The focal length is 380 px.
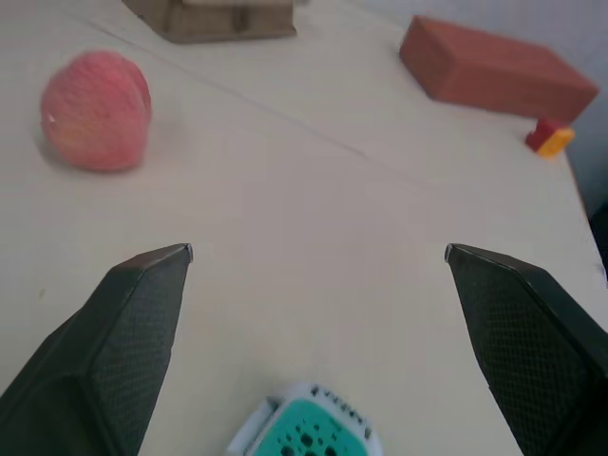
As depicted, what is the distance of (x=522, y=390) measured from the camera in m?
0.069

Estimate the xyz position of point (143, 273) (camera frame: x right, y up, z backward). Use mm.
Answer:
(-30, -9, -73)

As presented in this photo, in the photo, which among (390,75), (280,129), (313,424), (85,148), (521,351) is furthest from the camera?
(390,75)

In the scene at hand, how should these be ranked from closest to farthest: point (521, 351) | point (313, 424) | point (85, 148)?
point (521, 351) < point (313, 424) < point (85, 148)

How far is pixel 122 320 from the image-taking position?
2.48 inches

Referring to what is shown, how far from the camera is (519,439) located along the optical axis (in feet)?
0.230

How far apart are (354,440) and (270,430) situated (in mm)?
33

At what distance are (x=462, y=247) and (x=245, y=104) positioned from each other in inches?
11.16

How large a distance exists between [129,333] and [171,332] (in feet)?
0.075

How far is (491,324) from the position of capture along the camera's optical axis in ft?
0.263

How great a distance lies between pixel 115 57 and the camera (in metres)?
0.214

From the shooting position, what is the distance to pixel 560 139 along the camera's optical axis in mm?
422

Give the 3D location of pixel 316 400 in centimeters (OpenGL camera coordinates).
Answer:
(0.7, -6.9, -14.8)

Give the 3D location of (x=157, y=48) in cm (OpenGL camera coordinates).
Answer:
(-14.1, 17.7, -36.8)

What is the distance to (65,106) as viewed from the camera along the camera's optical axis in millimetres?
201

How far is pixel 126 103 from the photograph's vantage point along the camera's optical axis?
8.37 inches

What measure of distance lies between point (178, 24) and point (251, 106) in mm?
118

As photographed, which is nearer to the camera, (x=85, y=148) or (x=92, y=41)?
(x=85, y=148)

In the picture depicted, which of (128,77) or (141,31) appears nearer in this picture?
(128,77)

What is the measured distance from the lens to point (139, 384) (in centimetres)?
6.8

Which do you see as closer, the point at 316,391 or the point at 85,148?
the point at 316,391

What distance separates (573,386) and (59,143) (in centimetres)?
24.5
